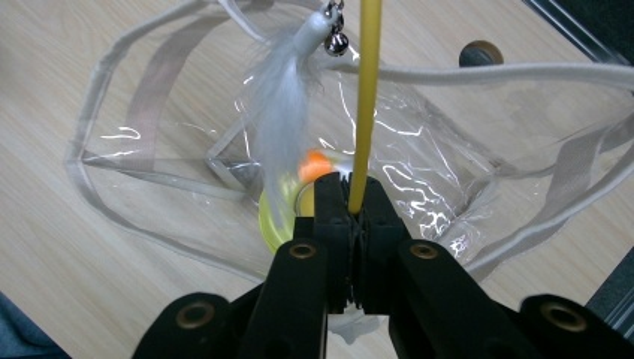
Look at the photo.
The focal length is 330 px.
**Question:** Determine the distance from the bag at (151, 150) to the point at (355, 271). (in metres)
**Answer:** 0.238m

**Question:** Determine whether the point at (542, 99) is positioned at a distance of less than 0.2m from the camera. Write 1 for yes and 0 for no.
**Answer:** 0

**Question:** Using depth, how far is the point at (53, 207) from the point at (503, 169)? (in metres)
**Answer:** 0.473m

